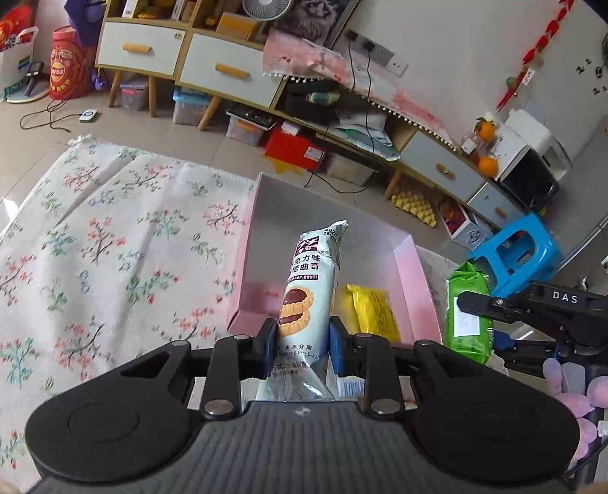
Prompt: How far is the green packet at <467, 343> located from the blue stool at <521, 255>, in cm? Just the number.
Response: 164.7

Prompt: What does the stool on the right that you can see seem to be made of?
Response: Plastic

Prompt: I'd like to know which is nearer the camera: the spot at pixel <408, 146> or the pink box at <416, 274>.
Response: pink box at <416, 274>

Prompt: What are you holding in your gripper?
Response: A whitish packet with cookies pictured on it

Prompt: So how much further back is the blue stool at <521, 255> than the yellow packet at <374, 312>, then, in cm? Just the number.
Response: 100.4

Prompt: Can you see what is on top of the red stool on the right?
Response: The stool is blue, not red.

